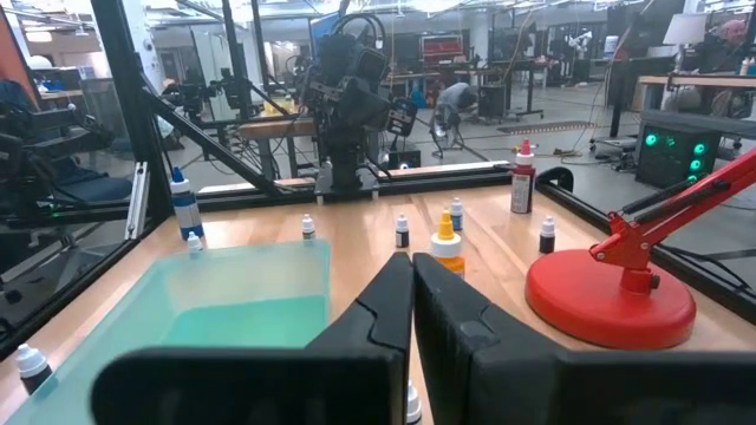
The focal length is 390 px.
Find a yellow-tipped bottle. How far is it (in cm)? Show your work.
Position in the image: (444, 240)
Edge pixels: (431, 243), (461, 243)
Apparent span = 461 - 431 = 30 px
Actual span ~ 2.6 cm
Depth = focal length * actual span / apparent span = 390 * 2.6 / 30 = 33.8 cm
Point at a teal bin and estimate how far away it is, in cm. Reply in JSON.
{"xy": [234, 296], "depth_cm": 44.3}
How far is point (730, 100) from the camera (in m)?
3.337
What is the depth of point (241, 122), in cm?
210.8
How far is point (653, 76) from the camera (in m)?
3.849
